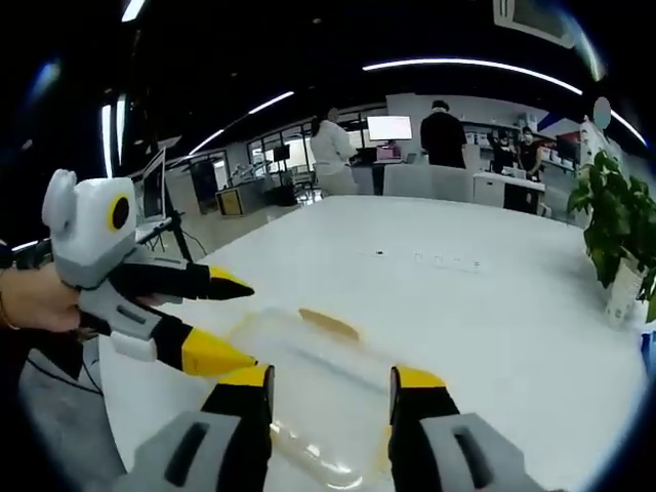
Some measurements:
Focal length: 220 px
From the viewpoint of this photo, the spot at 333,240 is 56.1 centimeters away.
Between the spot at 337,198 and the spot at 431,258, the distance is 77.9 centimeters.
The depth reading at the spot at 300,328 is 28.9 centimeters.
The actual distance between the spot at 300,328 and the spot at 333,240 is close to 31.5 centimeters.
